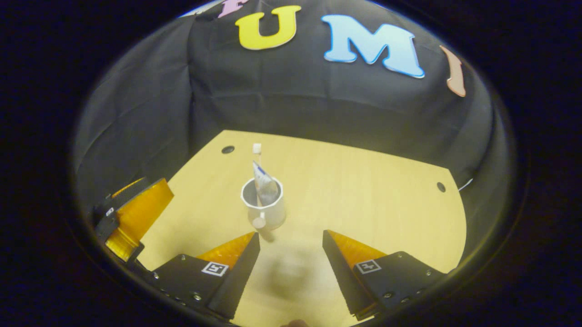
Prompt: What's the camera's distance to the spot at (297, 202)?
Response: about 0.419 metres

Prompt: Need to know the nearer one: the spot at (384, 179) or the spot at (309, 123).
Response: the spot at (384, 179)

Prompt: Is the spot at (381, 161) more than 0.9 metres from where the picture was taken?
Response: nope

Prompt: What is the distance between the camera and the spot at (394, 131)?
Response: about 0.418 metres

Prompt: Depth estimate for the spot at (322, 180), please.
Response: about 0.478 metres

